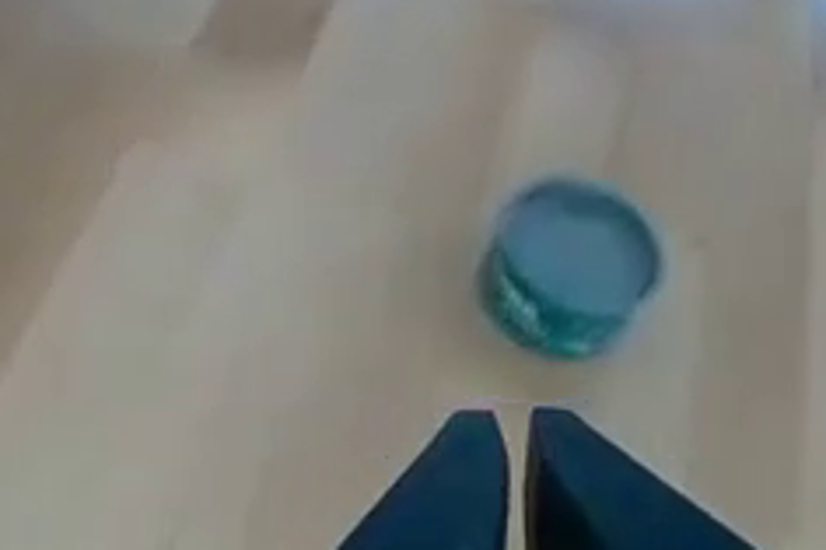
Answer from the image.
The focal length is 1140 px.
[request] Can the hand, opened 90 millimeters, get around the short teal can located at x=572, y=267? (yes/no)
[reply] yes
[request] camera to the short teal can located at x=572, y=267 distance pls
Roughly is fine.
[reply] about 0.43 meters
